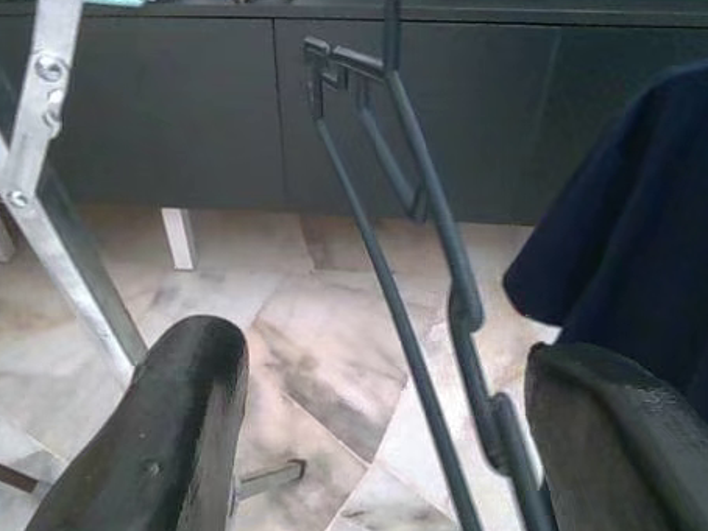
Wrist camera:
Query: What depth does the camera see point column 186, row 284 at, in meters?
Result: 1.262 meters
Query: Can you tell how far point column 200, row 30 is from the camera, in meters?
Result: 0.874 meters
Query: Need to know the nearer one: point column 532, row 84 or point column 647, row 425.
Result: point column 647, row 425
